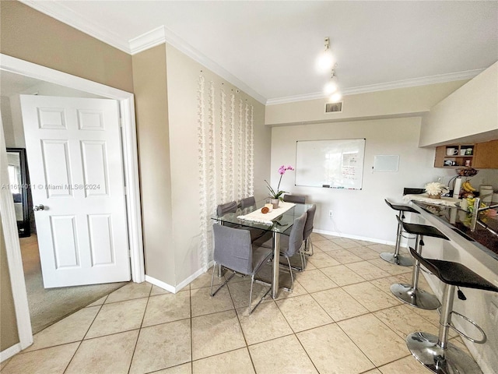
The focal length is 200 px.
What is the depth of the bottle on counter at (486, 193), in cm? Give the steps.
Opposite edges: (486, 184), (486, 205)
True size ~ 26.7 cm
Size in pixels = 205 - 184 = 21 px
Distance from the camera = focal length * true size / size in pixels = 200 * 26.7 / 21 = 254.3 cm
